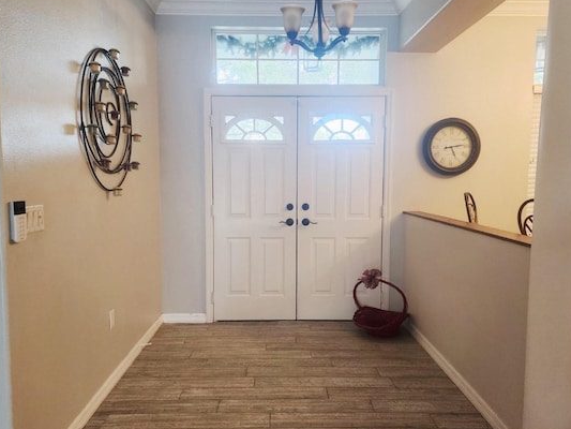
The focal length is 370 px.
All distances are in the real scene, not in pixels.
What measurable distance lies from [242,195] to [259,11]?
5.48 ft

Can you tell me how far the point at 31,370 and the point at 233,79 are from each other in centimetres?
273

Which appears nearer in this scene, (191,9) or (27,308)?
(27,308)

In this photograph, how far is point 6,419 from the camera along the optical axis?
1.46 m

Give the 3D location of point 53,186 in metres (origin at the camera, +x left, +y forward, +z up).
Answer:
(1.11, 1.74, 0.14)

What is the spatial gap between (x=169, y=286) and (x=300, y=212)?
1426 millimetres

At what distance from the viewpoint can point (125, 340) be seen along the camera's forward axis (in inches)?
104

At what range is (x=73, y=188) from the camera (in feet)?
6.32

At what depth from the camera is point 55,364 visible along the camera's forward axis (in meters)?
1.76

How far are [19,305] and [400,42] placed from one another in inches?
133

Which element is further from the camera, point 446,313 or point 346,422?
point 446,313

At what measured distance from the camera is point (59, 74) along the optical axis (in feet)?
5.88

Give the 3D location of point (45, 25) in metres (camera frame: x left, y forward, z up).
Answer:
(1.11, 1.68, 0.88)

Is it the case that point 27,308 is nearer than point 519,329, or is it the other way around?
point 27,308

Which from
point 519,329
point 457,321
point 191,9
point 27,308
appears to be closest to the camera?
point 27,308

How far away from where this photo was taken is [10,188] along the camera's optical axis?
1453mm

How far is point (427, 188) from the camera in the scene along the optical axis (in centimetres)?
344

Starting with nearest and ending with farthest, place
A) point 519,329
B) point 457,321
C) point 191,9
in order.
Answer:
point 519,329 → point 457,321 → point 191,9

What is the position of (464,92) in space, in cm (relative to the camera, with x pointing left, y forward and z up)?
(-164, 336, 112)

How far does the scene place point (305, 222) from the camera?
3.44 meters

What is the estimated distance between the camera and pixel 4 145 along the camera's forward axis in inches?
55.9

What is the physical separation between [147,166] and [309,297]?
189 cm

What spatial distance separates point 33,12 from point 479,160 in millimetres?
3450
